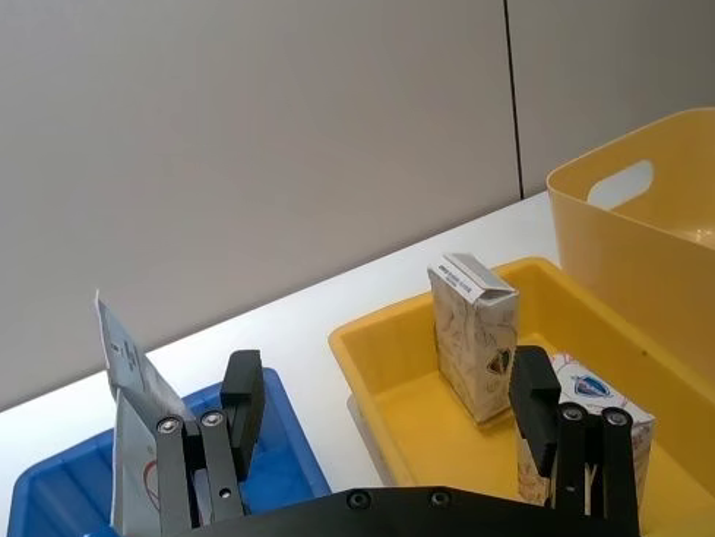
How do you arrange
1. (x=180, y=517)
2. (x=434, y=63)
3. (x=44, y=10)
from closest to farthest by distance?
1. (x=180, y=517)
2. (x=44, y=10)
3. (x=434, y=63)

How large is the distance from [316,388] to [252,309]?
162 mm

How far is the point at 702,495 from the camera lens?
1.018 ft

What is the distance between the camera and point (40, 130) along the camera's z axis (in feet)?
1.50

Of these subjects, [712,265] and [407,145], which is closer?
[712,265]

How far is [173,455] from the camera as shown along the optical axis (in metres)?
0.14

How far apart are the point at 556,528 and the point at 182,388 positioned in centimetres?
44.4

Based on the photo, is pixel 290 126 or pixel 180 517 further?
pixel 290 126

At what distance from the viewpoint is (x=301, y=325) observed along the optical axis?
560 millimetres

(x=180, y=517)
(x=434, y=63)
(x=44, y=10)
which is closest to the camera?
(x=180, y=517)

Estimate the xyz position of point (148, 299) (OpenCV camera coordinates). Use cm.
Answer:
(-20.0, 3.0, 55.2)

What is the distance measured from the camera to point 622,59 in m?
0.69

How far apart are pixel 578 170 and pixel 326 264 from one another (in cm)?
27.9

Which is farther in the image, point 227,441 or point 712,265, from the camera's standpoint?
point 712,265

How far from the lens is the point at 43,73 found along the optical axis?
0.44 m

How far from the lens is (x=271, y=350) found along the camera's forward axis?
1.749ft

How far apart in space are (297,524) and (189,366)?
0.44 meters

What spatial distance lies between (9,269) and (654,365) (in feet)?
1.63

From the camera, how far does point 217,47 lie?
48.9 cm

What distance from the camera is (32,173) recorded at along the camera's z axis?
465mm

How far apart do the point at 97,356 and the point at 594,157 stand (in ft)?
1.59

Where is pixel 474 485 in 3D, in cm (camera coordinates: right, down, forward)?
(7.5, 13.8, 35.9)

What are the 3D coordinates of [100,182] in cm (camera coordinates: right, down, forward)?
(-21.7, -7.2, 49.1)
